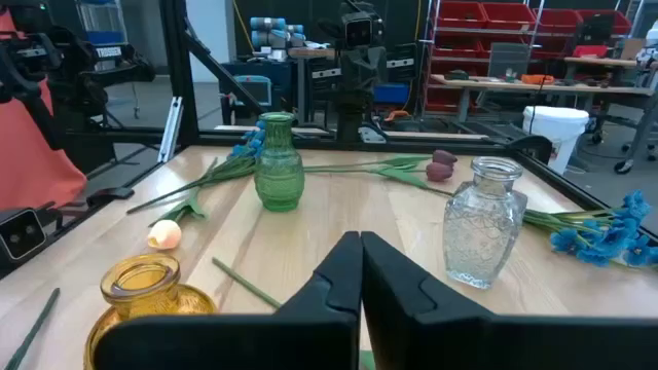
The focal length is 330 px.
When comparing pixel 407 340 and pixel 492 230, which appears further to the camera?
pixel 492 230

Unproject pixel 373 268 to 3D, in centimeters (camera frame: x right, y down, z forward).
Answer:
(1.1, 2.0, 8.1)

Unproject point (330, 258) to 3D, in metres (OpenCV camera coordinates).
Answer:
(0.000, 0.018, 0.083)

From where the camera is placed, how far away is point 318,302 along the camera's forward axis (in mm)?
61

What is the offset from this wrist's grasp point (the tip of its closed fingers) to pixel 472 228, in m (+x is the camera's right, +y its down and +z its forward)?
(0.127, 0.022, 0.212)

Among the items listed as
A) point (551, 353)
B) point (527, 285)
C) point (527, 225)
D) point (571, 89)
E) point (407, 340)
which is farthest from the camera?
point (571, 89)

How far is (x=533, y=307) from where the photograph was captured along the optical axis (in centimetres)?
31.5

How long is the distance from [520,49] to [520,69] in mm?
211

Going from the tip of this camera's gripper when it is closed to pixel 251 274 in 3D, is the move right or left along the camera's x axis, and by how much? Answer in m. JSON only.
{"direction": "left", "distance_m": 0.094}

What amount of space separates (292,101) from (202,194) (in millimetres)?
2454

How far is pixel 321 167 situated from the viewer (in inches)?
25.25

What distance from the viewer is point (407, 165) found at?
64.1cm

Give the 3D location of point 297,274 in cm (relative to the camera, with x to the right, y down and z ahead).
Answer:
(-3.5, 9.3, 35.0)

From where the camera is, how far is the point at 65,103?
71.6 cm

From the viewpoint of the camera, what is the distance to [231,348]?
35 millimetres

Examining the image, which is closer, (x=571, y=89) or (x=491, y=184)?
(x=491, y=184)

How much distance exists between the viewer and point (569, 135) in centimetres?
249.0

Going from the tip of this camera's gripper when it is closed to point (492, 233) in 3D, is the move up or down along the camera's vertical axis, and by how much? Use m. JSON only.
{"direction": "down", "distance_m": 0.026}

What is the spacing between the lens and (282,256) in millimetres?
378

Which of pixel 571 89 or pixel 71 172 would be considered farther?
pixel 571 89

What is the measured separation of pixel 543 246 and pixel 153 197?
0.548 meters

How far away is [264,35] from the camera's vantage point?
8.659 feet

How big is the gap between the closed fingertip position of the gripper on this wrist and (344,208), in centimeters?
38.2

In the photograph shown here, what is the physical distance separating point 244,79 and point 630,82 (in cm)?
346.3

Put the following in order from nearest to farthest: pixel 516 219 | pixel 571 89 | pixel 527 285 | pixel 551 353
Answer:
1. pixel 551 353
2. pixel 516 219
3. pixel 527 285
4. pixel 571 89

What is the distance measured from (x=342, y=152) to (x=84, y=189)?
250.4 centimetres

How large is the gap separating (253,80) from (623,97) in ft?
10.675
